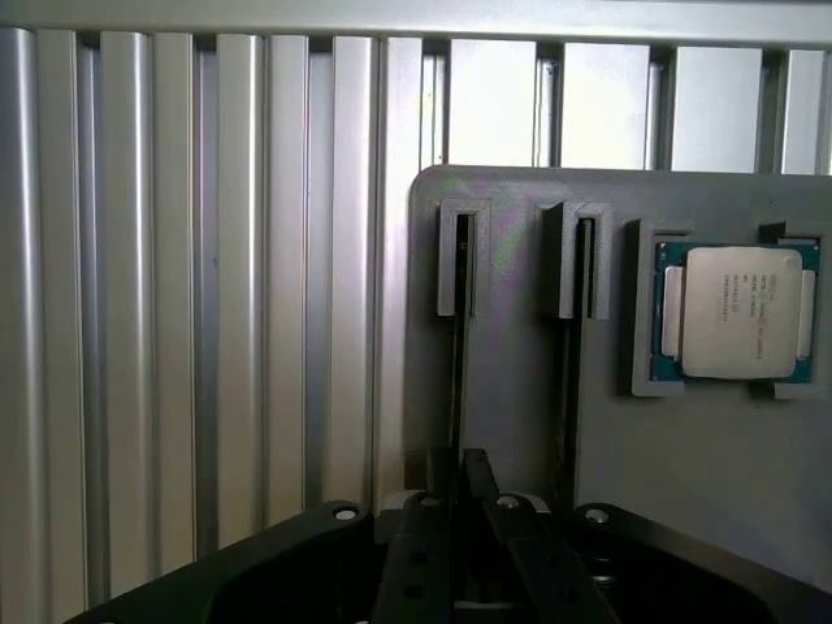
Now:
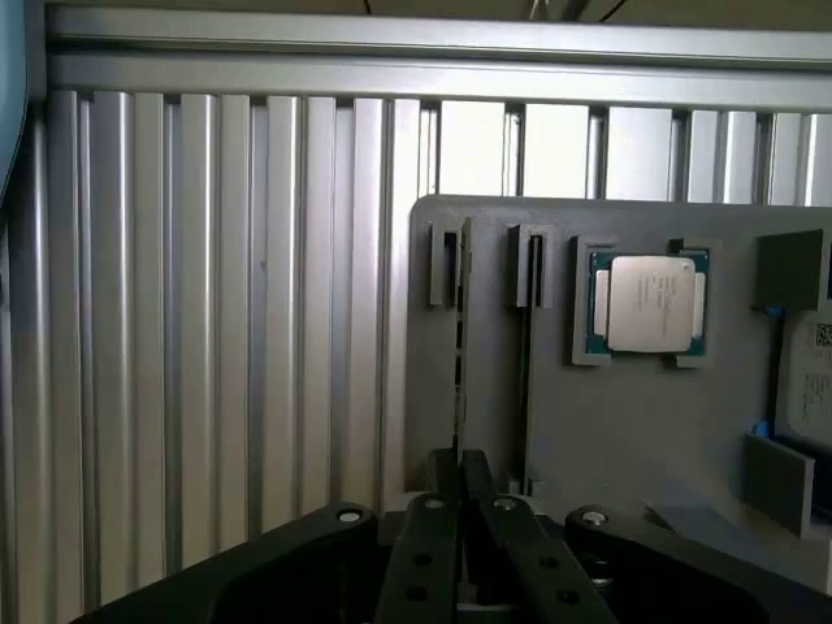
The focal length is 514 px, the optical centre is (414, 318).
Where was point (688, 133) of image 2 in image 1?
[782, 80]
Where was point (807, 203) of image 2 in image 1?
out of view
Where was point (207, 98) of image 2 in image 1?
[135, 36]
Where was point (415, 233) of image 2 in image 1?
[416, 216]
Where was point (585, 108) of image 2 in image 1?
[645, 48]
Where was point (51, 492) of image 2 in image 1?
out of view
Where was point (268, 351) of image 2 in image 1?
[221, 376]
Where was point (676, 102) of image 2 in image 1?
[768, 39]
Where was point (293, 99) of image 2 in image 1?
[251, 38]
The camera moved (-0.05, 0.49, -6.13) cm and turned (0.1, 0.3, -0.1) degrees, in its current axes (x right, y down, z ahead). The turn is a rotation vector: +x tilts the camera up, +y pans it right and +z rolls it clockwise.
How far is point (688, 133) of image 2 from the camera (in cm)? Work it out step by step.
In image 1: (782, 80)
Lens distortion: small
With the camera's turn undone = (782, 80) rotated by (-0.1, -0.3, 0.1) degrees = (778, 83)
Disparity in x = 778 − 688 = 90 px
Pixels from centre = 778 − 414 = 364 px
Depth = (focal length × move right − pixels from centre × move ahead) ÷ disparity = (514 × (-0.05) − 364 × (-6.13)) ÷ 90 = (-25.7 − (-2231.32)) ÷ 90 = 2205.62 ÷ 90 = 24.5 cm
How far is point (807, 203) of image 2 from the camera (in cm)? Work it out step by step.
In image 1: out of view, so can't triangulate
Estimated depth ≈ 24.2 cm
